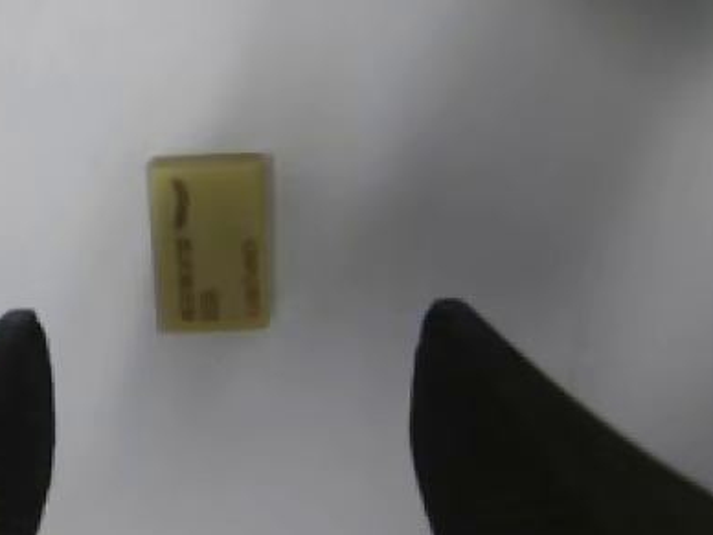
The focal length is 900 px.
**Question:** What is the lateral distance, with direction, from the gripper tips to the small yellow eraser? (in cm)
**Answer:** Left 0.4 cm

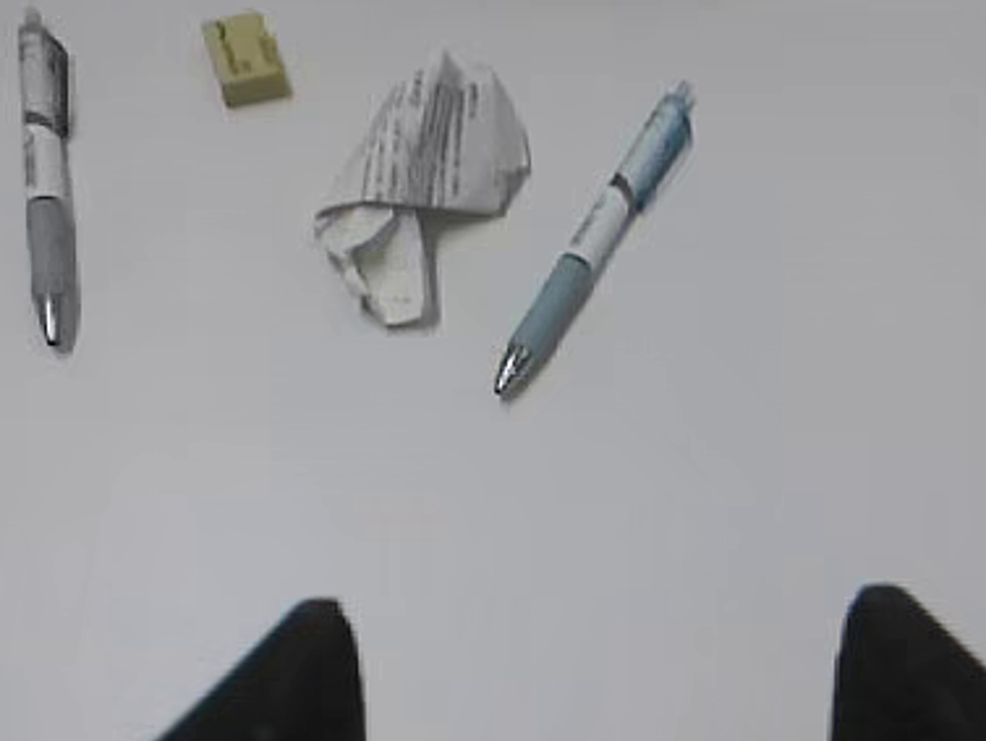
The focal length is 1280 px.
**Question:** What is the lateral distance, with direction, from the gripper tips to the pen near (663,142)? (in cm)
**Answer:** Right 2.6 cm

